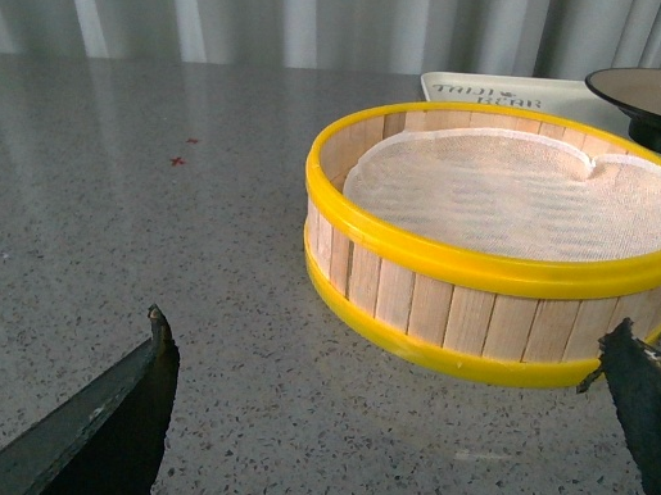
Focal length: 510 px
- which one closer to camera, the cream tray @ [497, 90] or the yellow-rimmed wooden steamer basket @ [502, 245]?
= yellow-rimmed wooden steamer basket
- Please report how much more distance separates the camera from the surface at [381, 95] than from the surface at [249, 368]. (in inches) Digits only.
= 15.9
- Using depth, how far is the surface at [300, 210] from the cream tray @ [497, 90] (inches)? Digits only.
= 17.3
